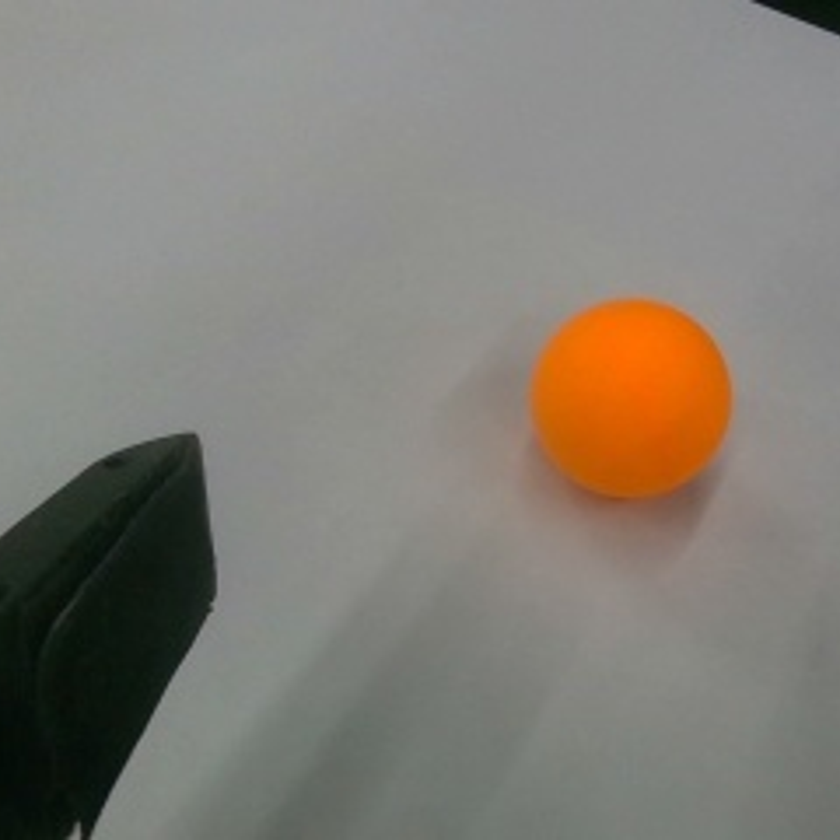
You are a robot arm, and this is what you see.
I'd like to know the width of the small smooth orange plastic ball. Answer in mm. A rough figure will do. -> roughly 37 millimetres
